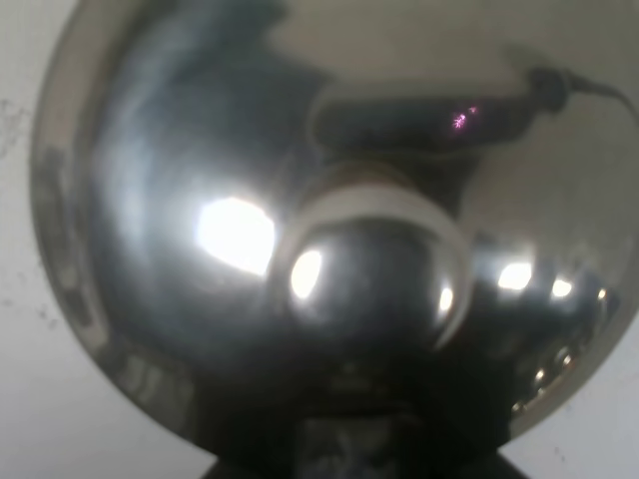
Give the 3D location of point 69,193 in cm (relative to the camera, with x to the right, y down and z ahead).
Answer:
(-7.1, -1.5, 17.4)

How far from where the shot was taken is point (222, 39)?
0.163 metres

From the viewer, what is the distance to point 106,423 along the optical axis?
0.654 ft

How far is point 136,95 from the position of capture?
16.5 cm

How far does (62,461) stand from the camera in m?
0.203

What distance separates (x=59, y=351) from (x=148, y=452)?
0.044m

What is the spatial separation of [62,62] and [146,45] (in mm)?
27

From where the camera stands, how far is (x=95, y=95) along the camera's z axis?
16.9 cm

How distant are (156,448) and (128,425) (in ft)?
0.040

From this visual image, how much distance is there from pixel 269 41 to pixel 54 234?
8.4 centimetres

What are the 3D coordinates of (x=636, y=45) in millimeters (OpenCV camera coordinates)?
(89, -55, 169)

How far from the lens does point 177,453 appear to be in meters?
0.201

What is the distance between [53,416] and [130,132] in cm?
10.0

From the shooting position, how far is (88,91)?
16.9 centimetres

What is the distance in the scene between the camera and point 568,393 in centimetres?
19.1

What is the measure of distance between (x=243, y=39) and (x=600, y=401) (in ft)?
0.510

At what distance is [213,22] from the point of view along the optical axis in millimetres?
163

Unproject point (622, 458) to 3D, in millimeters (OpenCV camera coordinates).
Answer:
(99, 70, 198)
